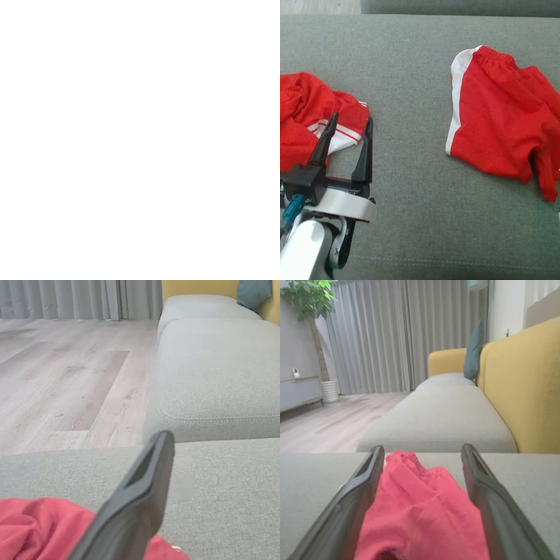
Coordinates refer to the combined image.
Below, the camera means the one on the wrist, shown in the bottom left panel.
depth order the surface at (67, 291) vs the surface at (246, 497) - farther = the surface at (67, 291)
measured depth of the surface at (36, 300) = 12 feet
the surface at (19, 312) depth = 12 feet
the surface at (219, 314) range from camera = 5 feet
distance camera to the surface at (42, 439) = 4 feet
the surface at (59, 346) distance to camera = 9 feet
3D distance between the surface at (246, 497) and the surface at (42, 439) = 4 feet
